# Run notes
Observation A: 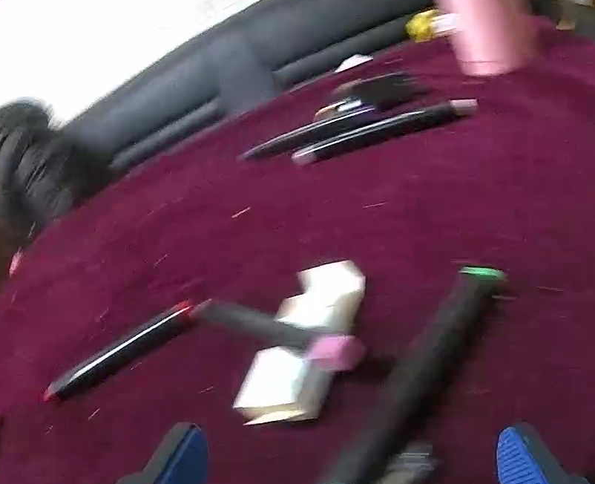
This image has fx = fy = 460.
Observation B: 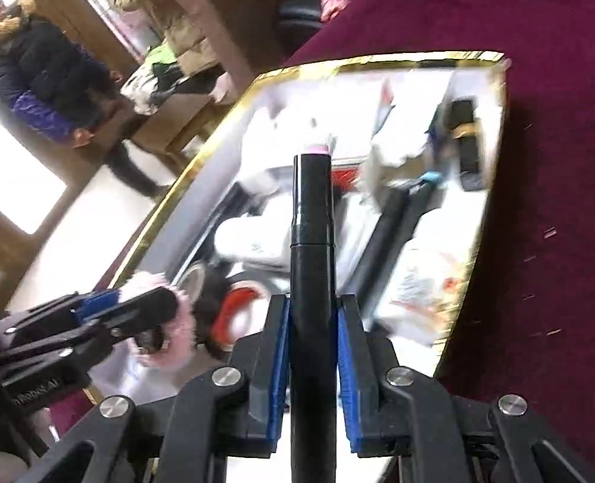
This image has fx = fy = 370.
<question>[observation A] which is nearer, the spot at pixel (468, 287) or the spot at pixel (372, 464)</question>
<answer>The spot at pixel (372, 464).</answer>
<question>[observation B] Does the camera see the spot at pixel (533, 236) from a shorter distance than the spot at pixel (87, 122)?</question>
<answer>Yes.</answer>
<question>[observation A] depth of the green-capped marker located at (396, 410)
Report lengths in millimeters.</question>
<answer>165 millimeters.</answer>
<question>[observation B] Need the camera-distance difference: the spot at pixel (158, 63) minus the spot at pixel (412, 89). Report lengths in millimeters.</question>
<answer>1502 millimeters.</answer>
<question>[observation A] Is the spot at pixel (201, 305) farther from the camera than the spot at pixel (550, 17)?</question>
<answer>No.</answer>
